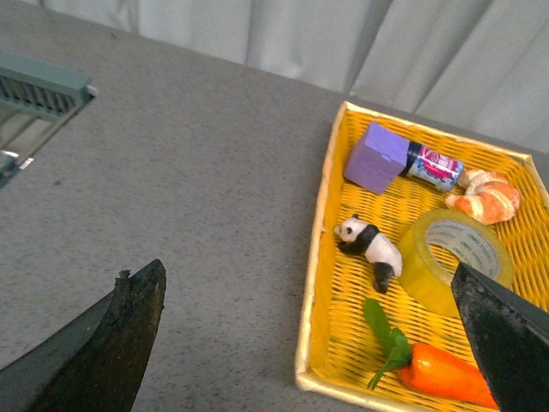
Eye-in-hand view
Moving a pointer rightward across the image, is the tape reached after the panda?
Yes

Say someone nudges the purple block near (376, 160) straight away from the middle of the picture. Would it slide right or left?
Right

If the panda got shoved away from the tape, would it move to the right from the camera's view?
No

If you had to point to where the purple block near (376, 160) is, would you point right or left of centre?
Right

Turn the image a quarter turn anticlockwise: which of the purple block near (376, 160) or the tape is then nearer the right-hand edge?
The tape

